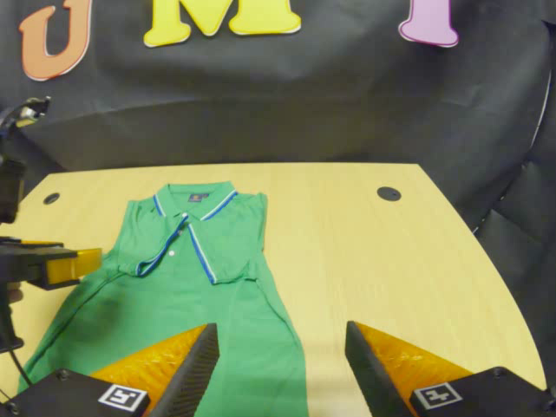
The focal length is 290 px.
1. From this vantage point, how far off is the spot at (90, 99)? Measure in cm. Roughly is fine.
approx. 55 cm
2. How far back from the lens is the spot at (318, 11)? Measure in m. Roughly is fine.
approx. 0.44 m
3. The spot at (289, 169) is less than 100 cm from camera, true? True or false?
true
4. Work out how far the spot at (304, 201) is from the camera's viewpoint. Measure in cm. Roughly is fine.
approx. 56 cm
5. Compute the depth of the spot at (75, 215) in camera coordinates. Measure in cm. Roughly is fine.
approx. 52 cm
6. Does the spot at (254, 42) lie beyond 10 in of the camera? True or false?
true
